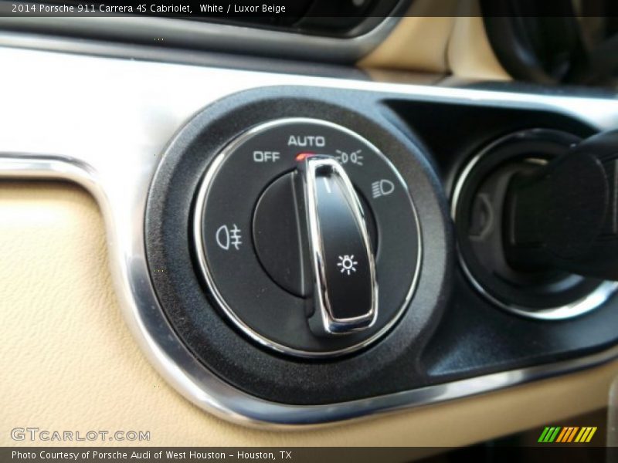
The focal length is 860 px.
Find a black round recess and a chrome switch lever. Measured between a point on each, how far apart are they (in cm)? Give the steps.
Black round recess: pixel (202, 304), depth ≈ 20.0 cm
Chrome switch lever: pixel (337, 248), depth ≈ 19.7 cm
Offset in the image plane ≈ 3.4 cm
Depth offset = 20.0 - 19.7 = 0.3 cm
Distance = √(offset in the image plane² + depth offset²) = √(3.4² + 0.3²) = 3.4 cm
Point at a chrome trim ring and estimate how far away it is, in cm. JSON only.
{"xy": [208, 272], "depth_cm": 20.0}
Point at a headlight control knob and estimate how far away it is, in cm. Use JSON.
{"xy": [307, 238], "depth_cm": 20.4}
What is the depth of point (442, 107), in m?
0.240
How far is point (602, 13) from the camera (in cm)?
25.9
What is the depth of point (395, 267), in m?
0.219
